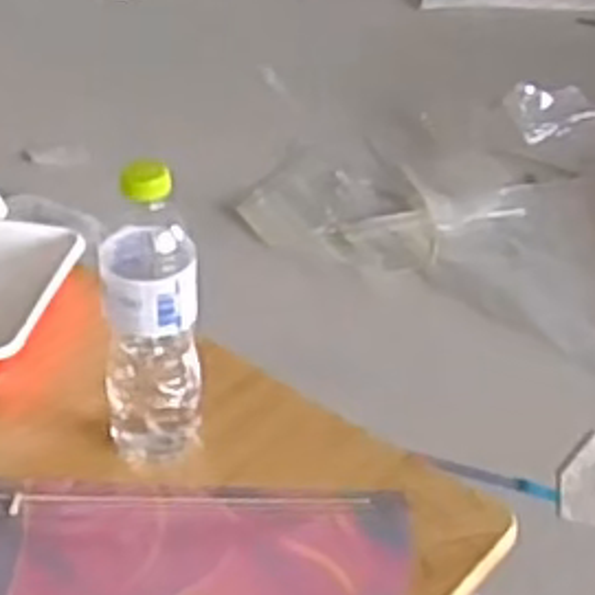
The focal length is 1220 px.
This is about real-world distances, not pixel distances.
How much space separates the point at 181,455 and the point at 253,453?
2.38 inches

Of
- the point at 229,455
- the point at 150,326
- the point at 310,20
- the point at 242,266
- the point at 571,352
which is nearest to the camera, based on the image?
the point at 150,326

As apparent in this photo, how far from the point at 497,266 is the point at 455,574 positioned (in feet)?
3.938

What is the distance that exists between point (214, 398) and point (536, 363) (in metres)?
1.051

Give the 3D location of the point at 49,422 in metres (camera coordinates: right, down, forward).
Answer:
(-0.190, 0.095, 0.960)

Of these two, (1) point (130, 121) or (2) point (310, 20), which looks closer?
(1) point (130, 121)

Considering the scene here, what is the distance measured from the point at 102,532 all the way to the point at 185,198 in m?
1.435

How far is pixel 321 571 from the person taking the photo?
859 millimetres

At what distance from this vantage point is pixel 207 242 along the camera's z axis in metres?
2.157

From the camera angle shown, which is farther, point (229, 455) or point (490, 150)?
point (490, 150)

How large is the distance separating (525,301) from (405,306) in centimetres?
20.4

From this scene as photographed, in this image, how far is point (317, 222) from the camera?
6.900 feet

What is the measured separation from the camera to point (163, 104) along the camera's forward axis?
8.300 ft

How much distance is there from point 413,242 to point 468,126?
1.172ft

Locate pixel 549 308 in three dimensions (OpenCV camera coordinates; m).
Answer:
(0.404, 0.018, 1.954)

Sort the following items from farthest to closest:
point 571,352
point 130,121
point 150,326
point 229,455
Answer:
point 130,121
point 571,352
point 229,455
point 150,326

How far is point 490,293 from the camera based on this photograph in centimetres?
199.7

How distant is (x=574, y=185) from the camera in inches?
88.00

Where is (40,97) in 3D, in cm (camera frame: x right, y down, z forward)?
(-53.8, -41.9, 256.2)

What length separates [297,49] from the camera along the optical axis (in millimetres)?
2823

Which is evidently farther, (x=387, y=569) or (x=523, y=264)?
(x=523, y=264)

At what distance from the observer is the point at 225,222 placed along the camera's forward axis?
2.169m

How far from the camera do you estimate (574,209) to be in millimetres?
2229
